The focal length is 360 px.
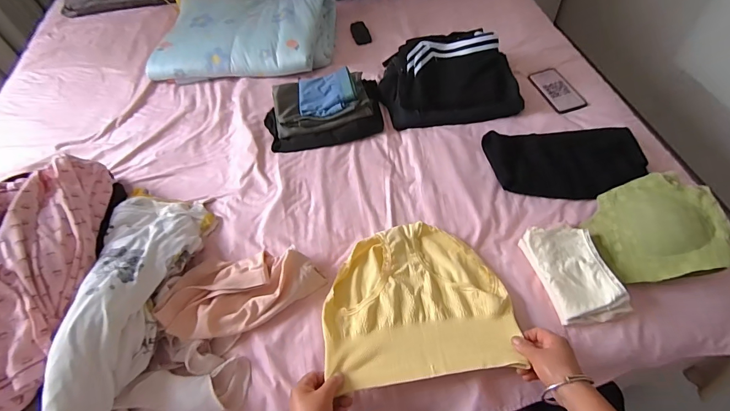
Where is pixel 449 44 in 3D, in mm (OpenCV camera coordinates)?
(208, -396, 882)

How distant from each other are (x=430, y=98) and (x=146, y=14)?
123.4 cm

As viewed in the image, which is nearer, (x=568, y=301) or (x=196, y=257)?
(x=568, y=301)

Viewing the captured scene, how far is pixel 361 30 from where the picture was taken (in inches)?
46.91

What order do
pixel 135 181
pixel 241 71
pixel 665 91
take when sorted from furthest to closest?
pixel 665 91 → pixel 241 71 → pixel 135 181

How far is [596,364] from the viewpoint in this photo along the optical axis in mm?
567

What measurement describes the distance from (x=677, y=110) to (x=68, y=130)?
1986 mm

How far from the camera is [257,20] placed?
109.7 cm

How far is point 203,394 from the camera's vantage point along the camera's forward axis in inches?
21.73

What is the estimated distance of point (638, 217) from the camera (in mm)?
611

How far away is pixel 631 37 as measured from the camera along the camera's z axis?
145.4cm

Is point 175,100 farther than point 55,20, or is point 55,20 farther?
point 55,20

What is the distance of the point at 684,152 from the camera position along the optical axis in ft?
4.246

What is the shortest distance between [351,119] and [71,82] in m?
0.978

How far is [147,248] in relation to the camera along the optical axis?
0.652m

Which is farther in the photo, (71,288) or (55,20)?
(55,20)

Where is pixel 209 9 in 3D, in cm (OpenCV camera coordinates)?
(-50.3, -63.7, 118.7)

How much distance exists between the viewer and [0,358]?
52.5 centimetres

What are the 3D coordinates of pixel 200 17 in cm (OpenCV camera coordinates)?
(-51.5, -58.9, 114.9)

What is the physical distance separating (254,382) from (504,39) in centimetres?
108.1

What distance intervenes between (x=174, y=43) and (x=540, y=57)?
3.490 feet

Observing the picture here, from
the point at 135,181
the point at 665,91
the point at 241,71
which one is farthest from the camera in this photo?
the point at 665,91

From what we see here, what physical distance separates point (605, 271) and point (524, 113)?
451 millimetres
